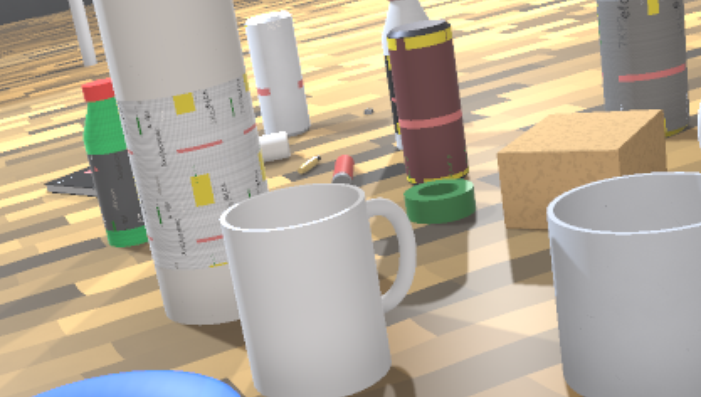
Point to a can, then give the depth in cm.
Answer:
[427, 101], 90.0 cm

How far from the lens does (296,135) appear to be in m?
1.213

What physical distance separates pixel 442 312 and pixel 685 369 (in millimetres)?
185

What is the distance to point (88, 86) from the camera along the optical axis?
0.878m

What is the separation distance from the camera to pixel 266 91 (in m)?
1.197

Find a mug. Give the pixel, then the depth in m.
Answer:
(656,290), 0.497 m

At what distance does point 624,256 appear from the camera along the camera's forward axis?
0.496m

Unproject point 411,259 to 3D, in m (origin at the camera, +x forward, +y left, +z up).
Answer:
(0.631, -0.035, -0.036)

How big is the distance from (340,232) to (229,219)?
2.86 inches

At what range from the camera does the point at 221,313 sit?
70.1 cm

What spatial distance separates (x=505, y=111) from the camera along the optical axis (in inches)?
45.21

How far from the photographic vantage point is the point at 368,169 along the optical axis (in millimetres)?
1020

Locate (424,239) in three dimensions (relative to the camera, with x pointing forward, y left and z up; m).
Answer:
(0.801, -0.054, -0.031)

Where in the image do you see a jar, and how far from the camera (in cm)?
(644, 41), 92.7 cm

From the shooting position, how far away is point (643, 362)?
1.671ft
